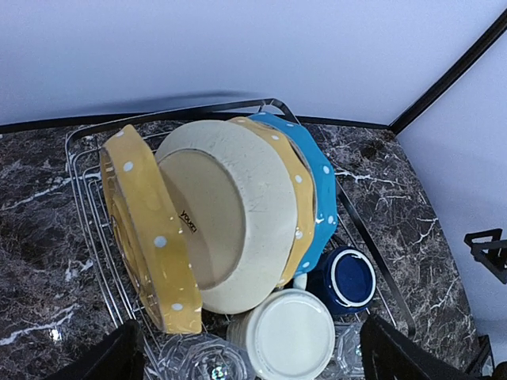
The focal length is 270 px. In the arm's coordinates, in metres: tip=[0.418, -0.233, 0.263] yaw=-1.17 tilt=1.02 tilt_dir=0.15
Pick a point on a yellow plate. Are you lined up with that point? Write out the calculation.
Yellow plate: at (145, 222)
Where the gripper would land, going straight down: (190, 336)
Error right in the image ≈ -0.046 m
Error up in the image ≈ 0.062 m
Image right, in the arm's axes = (cos(yaw), sin(yaw)) = (cos(-1.17), sin(-1.17)) = (0.390, -0.921)
Image up, in the arm's axes = (-sin(yaw), cos(yaw)) = (0.921, 0.390)
Move = error right · image right + error up · image up = -0.046 · (0.390, -0.921) + 0.062 · (0.921, 0.390) = (0.039, 0.067) m
Goal = tip + move = (0.418, -0.233) + (0.039, 0.067) = (0.457, -0.166) m
Distance to move = √(0.039² + 0.067²) = 0.078 m
Lined up (within 0.02 m)? 0.078 ≥ 0.02, so no
